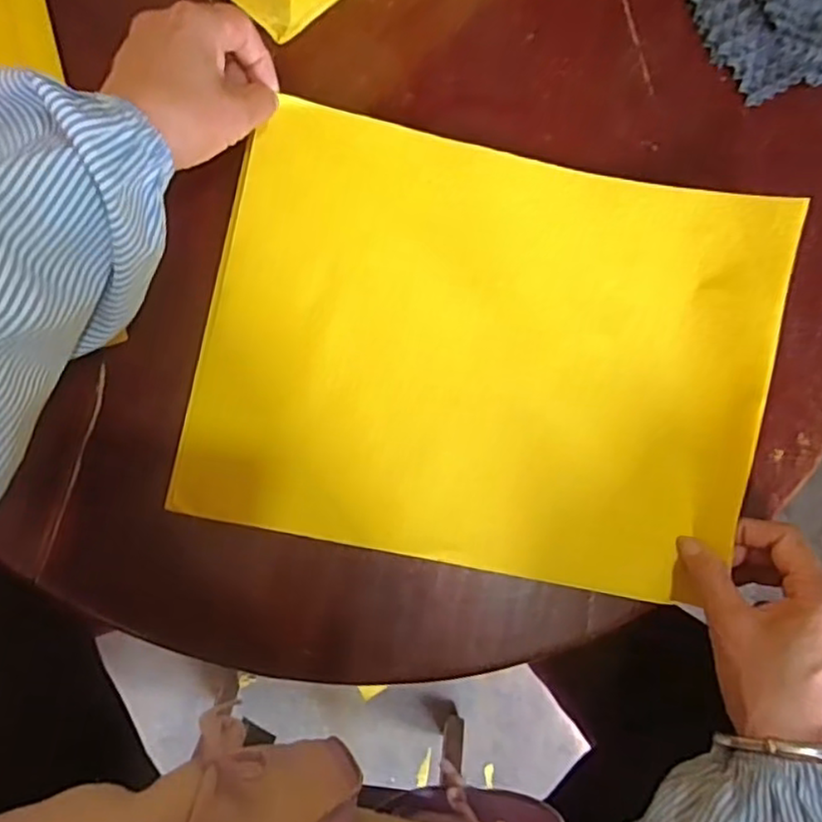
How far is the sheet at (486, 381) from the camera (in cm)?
41.6
